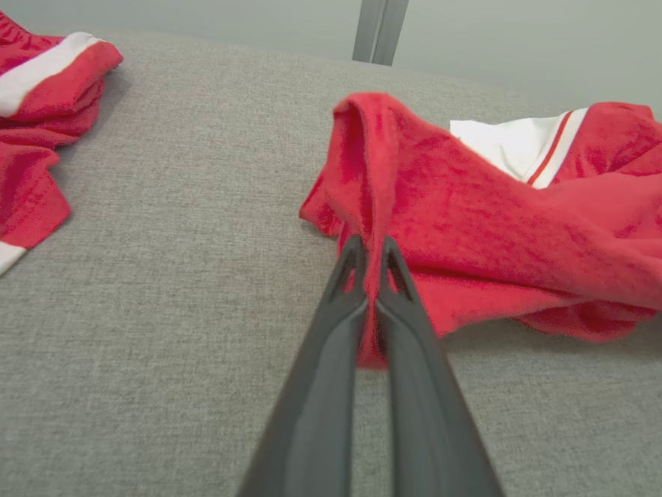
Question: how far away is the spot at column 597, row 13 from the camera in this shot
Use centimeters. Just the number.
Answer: 58.8

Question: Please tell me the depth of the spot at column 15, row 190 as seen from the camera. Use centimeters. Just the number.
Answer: 16.2

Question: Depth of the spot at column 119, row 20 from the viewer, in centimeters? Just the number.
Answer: 57.4

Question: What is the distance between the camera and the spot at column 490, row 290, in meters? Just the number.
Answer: 0.149

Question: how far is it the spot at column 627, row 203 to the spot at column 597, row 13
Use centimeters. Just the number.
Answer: 66.0

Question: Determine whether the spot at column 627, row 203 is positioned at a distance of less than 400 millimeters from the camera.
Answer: yes

